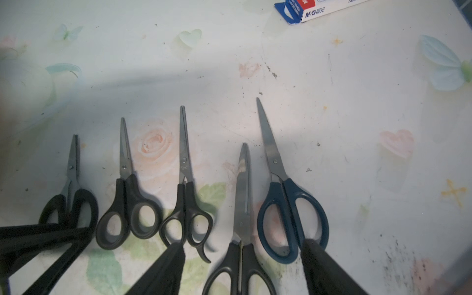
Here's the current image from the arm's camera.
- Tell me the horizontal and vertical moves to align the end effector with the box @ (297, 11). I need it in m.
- right 0.086 m, up 0.151 m
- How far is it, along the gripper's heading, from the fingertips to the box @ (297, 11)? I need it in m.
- 0.241 m
